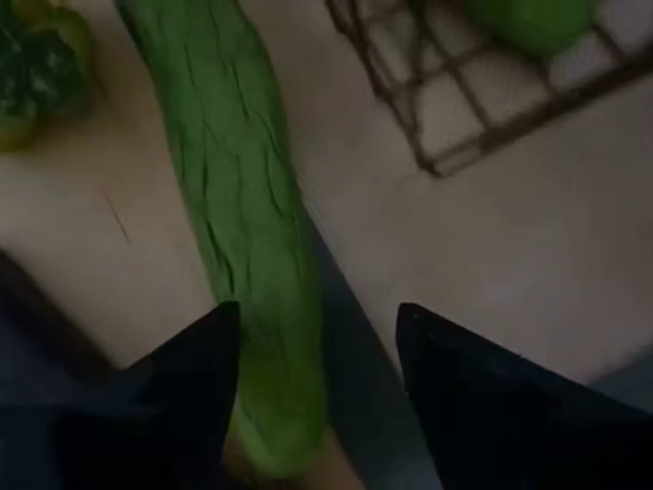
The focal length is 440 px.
**Which is at less depth: point x=457, y=29 or the cucumber at x=237, y=225?**
cucumber at x=237, y=225

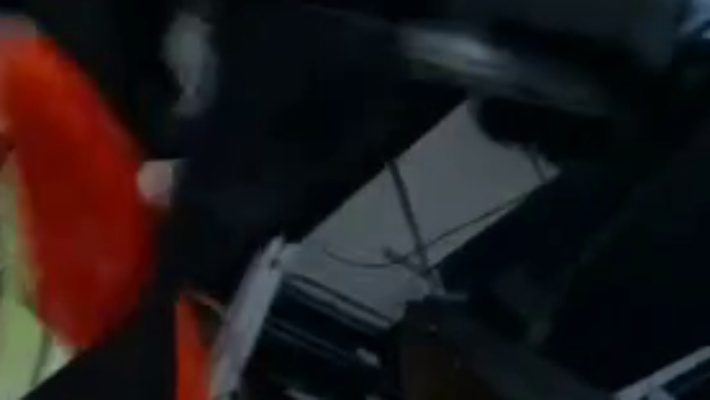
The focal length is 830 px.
**Which is at less depth: point x=695, y=262 or point x=29, y=206?**
point x=29, y=206

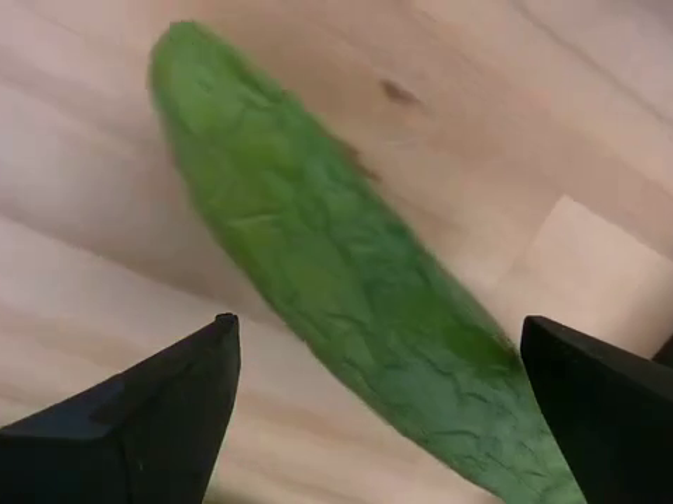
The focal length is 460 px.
**Which is at less depth: point x=325, y=268 or point x=250, y=468?**
point x=325, y=268

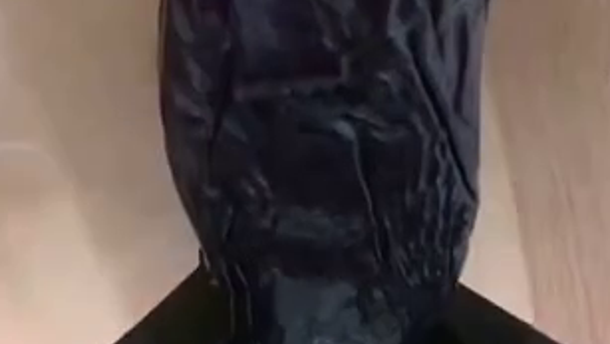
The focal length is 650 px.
**Which is at less depth: point x=289, y=185 or point x=144, y=140?**
point x=289, y=185

